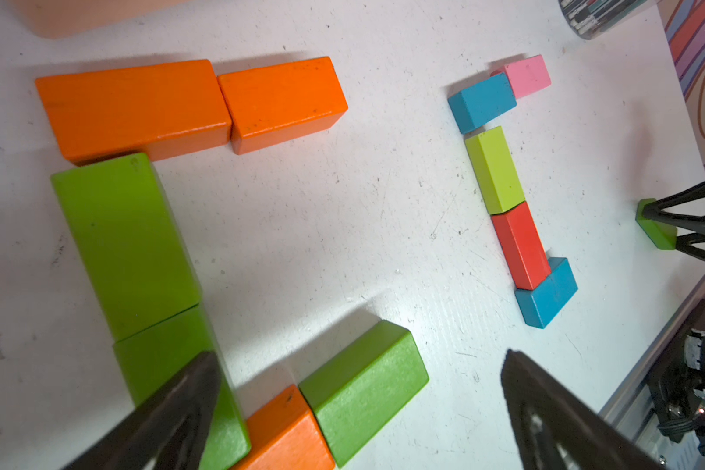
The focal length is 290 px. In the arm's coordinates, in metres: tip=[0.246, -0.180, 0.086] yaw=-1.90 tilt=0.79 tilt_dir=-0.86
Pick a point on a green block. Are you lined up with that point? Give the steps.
Green block: pixel (363, 386)
Going straight down, the gripper lands at: (297, 326)
Gap right in the picture ≈ 0.025 m
Gap up in the picture ≈ -0.024 m
Picture right, in the arm's axes = (cos(yaw), sin(yaw)) = (cos(-1.90), sin(-1.90)) = (-0.323, -0.946)
Picture up, in the arm's axes = (-sin(yaw), cos(yaw)) = (0.946, -0.323)
Move = gap right * picture right + gap up * picture up = 0.025 * (-0.323, -0.946) + (-0.024) * (0.946, -0.323) = (-0.031, -0.016) m
Target = tip + move = (0.246, -0.180) + (-0.031, -0.016) = (0.215, -0.196) m
Length of the move = sqrt((-0.031)^2 + (-0.016)^2) = 0.035 m
Lined up (within 0.02 m)? 0.035 >= 0.02, so no
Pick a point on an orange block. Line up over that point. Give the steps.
Orange block: pixel (156, 111)
Going straight down, the gripper lands at: (297, 326)
Gap right in the picture ≈ -0.069 m
Gap up in the picture ≈ 0.086 m
Picture right, in the arm's axes = (cos(yaw), sin(yaw)) = (cos(-1.90), sin(-1.90)) = (-0.323, -0.946)
Picture up, in the arm's axes = (-sin(yaw), cos(yaw)) = (0.946, -0.323)
Move = gap right * picture right + gap up * picture up = -0.069 * (-0.323, -0.946) + 0.086 * (0.946, -0.323) = (0.104, 0.037) m
Target = tip + move = (0.246, -0.180) + (0.104, 0.037) = (0.350, -0.143) m
Length of the move = sqrt(0.104^2 + 0.037^2) = 0.110 m
Lined up before the move (within 0.02 m)? 0.110 >= 0.02, so no
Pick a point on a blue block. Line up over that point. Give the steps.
Blue block: pixel (483, 101)
Going straight down, the gripper lands at: (297, 326)
Gap right in the picture ≈ 0.135 m
Gap up in the picture ≈ 0.144 m
Picture right, in the arm's axes = (cos(yaw), sin(yaw)) = (cos(-1.90), sin(-1.90)) = (-0.323, -0.946)
Picture up, in the arm's axes = (-sin(yaw), cos(yaw)) = (0.946, -0.323)
Move = gap right * picture right + gap up * picture up = 0.135 * (-0.323, -0.946) + 0.144 * (0.946, -0.323) = (0.093, -0.174) m
Target = tip + move = (0.246, -0.180) + (0.093, -0.174) = (0.339, -0.354) m
Length of the move = sqrt(0.093^2 + (-0.174)^2) = 0.197 m
Lined up before the move (within 0.02 m)? 0.197 >= 0.02, so no
